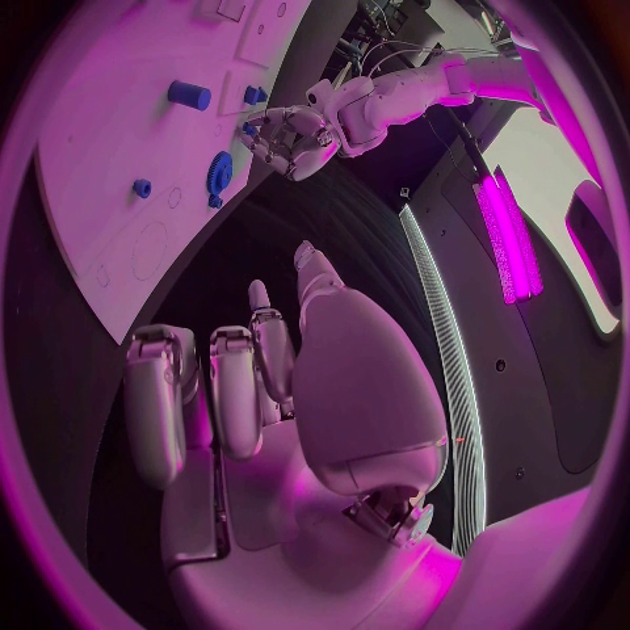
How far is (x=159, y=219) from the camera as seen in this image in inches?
6.44

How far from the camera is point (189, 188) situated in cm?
19.7

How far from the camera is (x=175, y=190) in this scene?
0.170 m

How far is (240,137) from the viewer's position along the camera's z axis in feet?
0.807

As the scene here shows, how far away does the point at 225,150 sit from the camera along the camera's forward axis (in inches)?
9.11

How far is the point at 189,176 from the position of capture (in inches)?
7.28

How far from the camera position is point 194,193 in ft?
0.708

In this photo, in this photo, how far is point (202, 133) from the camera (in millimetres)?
164

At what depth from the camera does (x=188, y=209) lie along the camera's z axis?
0.216 meters
